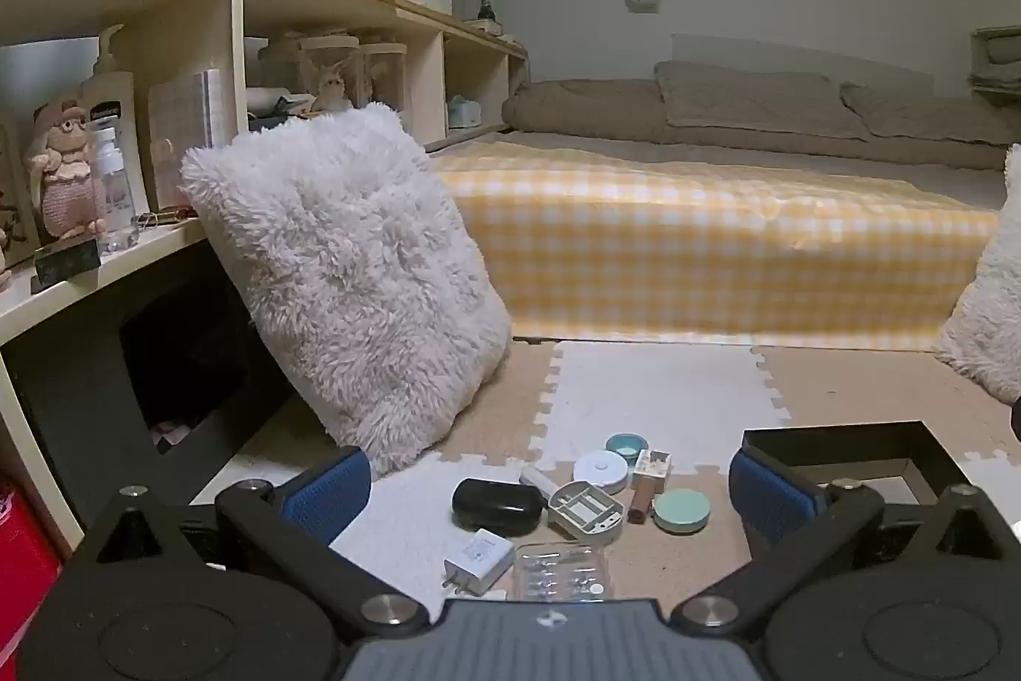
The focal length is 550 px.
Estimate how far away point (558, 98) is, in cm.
172.0
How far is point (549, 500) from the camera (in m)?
0.460
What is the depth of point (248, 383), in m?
0.563
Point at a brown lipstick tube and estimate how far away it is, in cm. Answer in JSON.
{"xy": [643, 504], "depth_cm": 45.4}
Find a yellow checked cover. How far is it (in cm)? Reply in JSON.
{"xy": [697, 245], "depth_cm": 69.3}
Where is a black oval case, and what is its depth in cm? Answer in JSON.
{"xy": [498, 507], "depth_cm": 44.1}
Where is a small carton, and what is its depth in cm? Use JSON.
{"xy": [654, 461], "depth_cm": 49.9}
